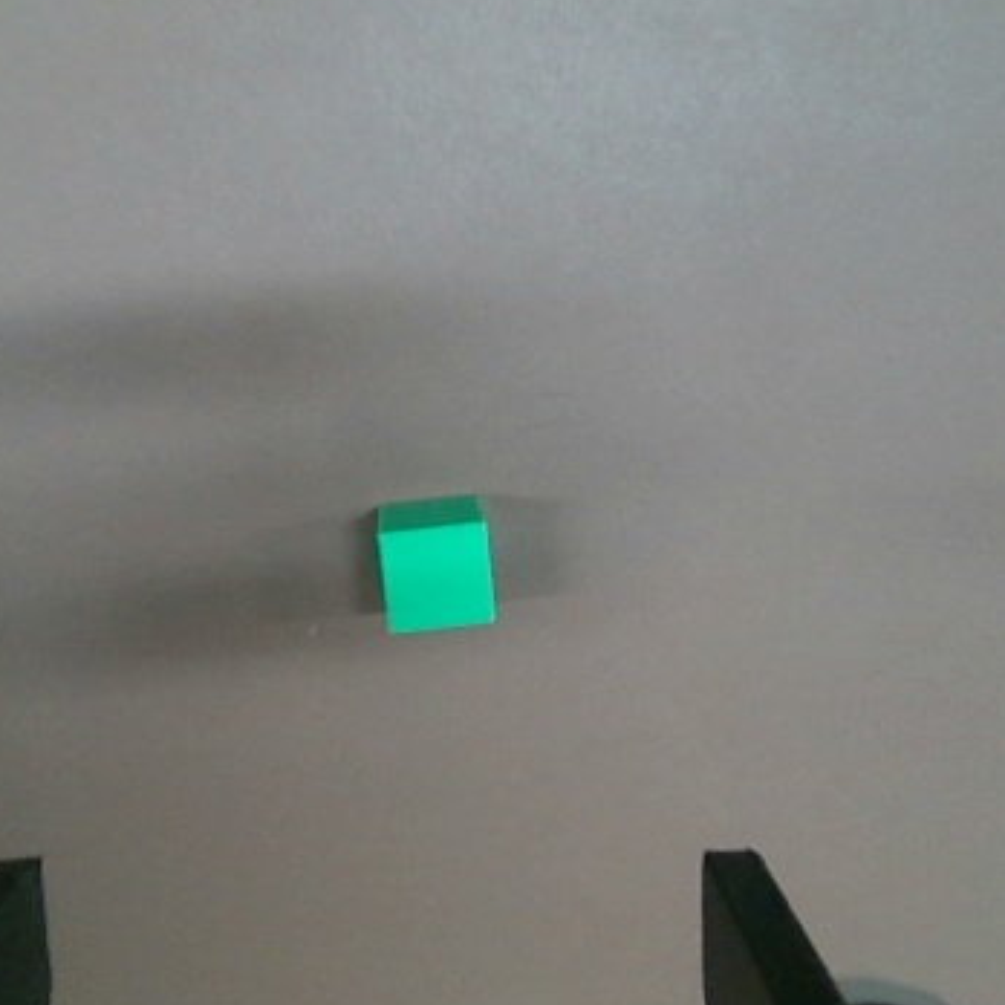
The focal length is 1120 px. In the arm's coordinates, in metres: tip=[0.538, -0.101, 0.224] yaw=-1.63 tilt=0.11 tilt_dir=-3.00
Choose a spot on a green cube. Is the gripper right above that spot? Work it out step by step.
Green cube: pixel (437, 567)
Going straight down, the gripper lands at: (395, 489)
Error right in the image ≈ 0.014 m
Error up in the image ≈ -0.019 m
Image right, in the arm's axes = (cos(yaw), sin(yaw)) = (cos(-1.63), sin(-1.63)) = (-0.059, -0.998)
Image up, in the arm's axes = (-sin(yaw), cos(yaw)) = (0.998, -0.059)
Move = error right × image right + error up × image up = 0.014 × (-0.059, -0.998) + (-0.019) × (0.998, -0.059) = (-0.020, -0.013) m
Goal = tip + move = (0.538, -0.101) + (-0.020, -0.013) = (0.518, -0.114) m
Distance to move = √((-0.020)² + (-0.013)²) = 0.024 m
Lined up (within 0.02 m)? 0.024 ≥ 0.02, so no
